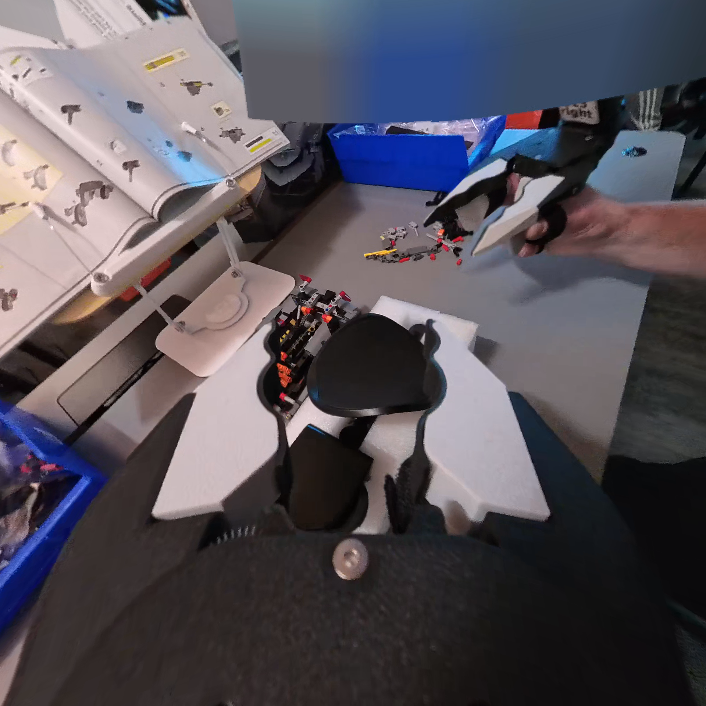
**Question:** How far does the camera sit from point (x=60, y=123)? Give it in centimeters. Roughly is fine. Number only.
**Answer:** 30

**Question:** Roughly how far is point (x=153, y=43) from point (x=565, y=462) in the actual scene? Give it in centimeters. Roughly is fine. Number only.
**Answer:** 60

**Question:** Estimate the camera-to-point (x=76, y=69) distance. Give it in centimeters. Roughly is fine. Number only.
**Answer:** 32

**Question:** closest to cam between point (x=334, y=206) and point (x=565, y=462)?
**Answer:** point (x=565, y=462)

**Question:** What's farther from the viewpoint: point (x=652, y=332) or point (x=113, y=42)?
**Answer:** point (x=652, y=332)

